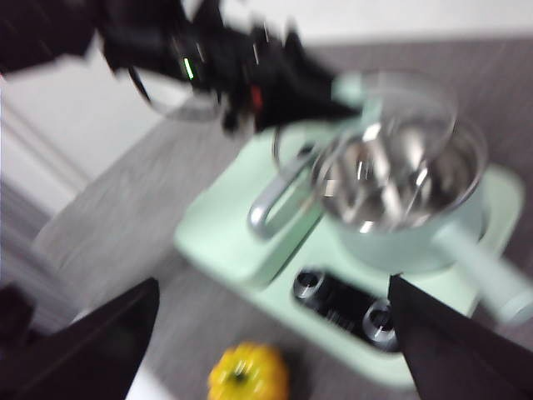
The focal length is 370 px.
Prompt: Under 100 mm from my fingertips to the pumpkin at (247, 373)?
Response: no

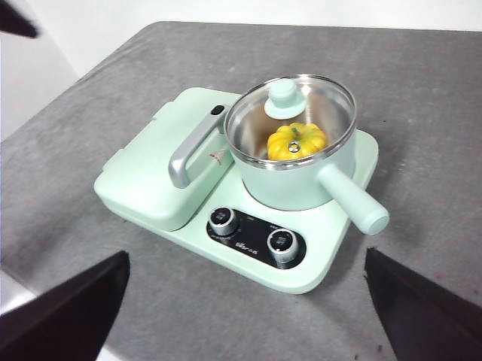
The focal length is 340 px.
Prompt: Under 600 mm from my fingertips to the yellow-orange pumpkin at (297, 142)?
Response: yes

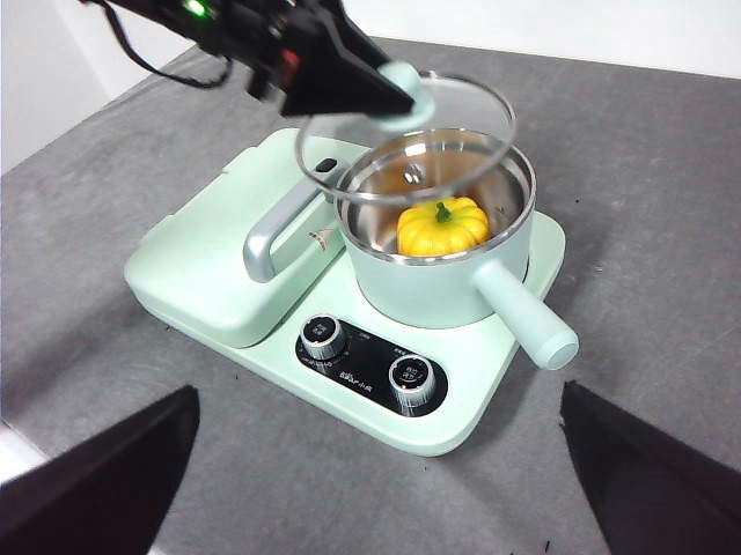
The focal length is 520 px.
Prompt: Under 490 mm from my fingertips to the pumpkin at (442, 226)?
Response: yes

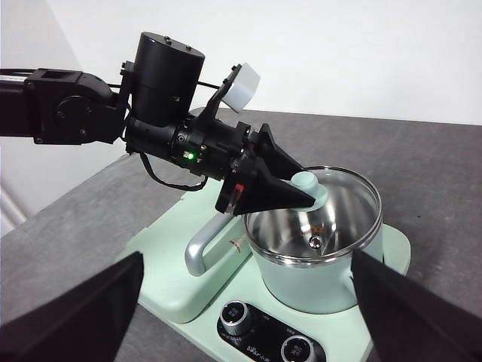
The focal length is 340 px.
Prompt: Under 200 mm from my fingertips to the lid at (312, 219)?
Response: no

